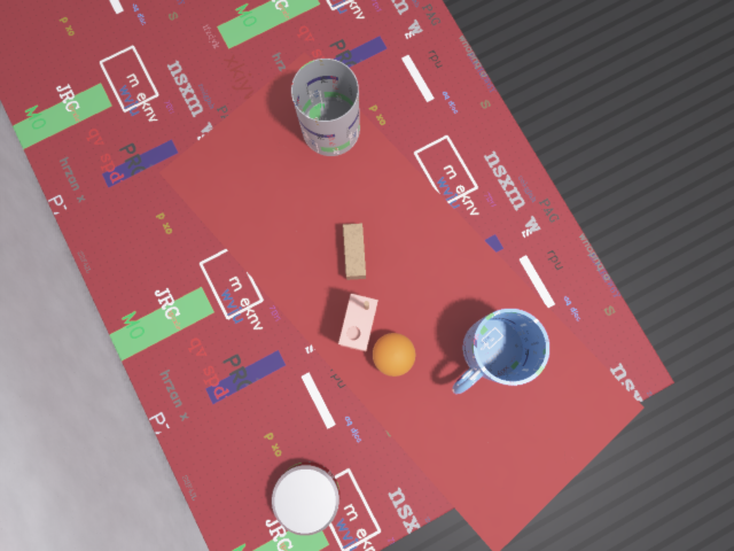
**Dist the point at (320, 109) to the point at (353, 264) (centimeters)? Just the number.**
24

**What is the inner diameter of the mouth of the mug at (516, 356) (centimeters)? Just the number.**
8

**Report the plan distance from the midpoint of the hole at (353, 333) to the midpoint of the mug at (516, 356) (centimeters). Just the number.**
19

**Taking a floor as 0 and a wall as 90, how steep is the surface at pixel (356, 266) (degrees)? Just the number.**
0

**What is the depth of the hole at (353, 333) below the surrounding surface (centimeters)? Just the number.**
1

